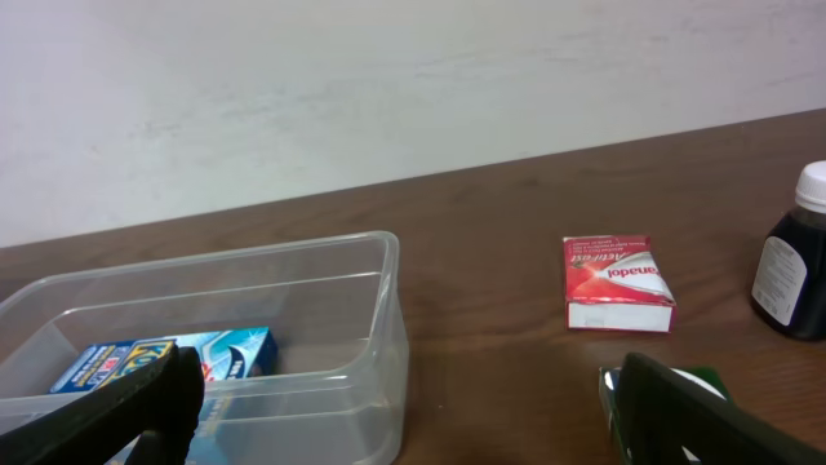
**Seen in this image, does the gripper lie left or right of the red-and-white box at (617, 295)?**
left

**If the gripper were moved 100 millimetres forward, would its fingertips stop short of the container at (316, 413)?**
nope

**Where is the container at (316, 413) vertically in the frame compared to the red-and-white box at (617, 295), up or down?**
down

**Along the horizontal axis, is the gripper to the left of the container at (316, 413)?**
nope

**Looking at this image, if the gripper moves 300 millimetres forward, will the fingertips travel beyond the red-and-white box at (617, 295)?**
yep

